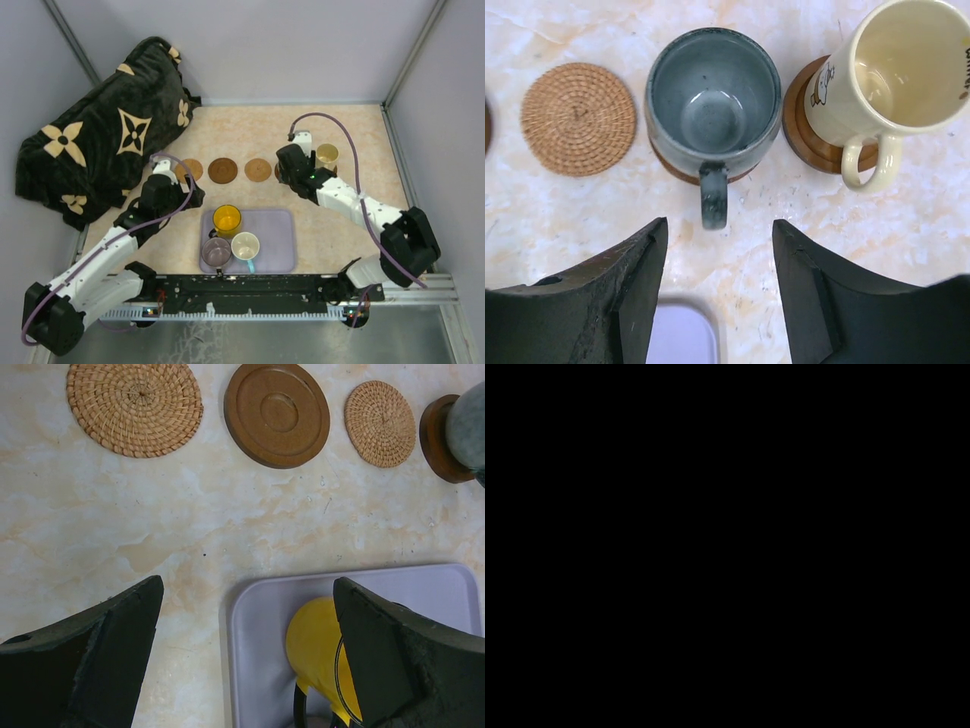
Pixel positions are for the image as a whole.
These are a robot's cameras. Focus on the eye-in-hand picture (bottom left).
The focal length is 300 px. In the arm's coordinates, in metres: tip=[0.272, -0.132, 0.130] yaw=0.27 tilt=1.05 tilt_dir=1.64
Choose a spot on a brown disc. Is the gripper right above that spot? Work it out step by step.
Brown disc: at (276, 413)
Going straight down, the gripper lands at: (207, 586)
Error right in the picture: about 0.063 m
Error up in the picture: about 0.166 m
Picture right, in the arm's axes = (cos(yaw), sin(yaw)) = (cos(0.27), sin(0.27)) = (0.964, 0.267)
Picture up, in the arm's axes = (-sin(yaw), cos(yaw)) = (-0.267, 0.964)
Move = error right * picture right + error up * picture up = 0.063 * (0.964, 0.267) + 0.166 * (-0.267, 0.964) = (0.016, 0.177) m
Goal = tip + move = (0.272, -0.132) + (0.016, 0.177) = (0.288, 0.045) m
Length of the move = sqrt(0.016^2 + 0.177^2) = 0.178 m
Lined up (within 0.02 m)? 0.178 >= 0.02, so no
